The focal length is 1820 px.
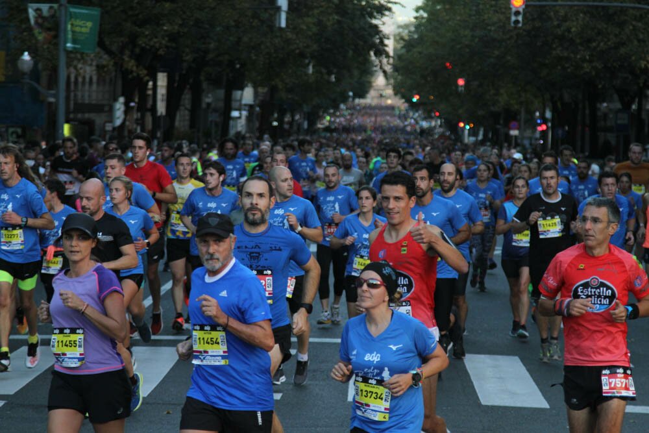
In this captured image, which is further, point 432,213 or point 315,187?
point 315,187

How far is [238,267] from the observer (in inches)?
367

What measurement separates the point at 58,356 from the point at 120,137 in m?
40.8

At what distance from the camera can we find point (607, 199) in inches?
427

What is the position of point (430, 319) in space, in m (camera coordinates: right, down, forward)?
(0.66, 0.64, 11.31)

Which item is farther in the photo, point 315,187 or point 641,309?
point 315,187

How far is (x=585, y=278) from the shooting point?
1051cm

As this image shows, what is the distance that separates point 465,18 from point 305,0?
532 inches

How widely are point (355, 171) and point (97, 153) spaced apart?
629 cm

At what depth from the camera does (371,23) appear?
71213 mm

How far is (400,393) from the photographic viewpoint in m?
8.80

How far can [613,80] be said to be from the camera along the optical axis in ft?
186

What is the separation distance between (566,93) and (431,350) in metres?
71.5

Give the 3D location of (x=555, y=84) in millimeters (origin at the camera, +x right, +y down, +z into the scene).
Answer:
(8729, -4970, 68531)

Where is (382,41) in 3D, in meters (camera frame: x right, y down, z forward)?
(2.28, -6.84, 71.16)

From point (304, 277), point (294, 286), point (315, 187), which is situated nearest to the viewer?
point (304, 277)

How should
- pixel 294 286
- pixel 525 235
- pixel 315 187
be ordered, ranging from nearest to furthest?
pixel 294 286 → pixel 525 235 → pixel 315 187

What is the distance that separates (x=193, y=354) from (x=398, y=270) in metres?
2.20

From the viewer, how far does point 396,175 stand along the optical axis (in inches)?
445

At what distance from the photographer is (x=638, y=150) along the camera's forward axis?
2761 cm

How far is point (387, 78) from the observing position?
237 feet

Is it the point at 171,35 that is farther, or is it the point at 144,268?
the point at 171,35

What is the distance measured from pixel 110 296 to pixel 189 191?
12.3 m
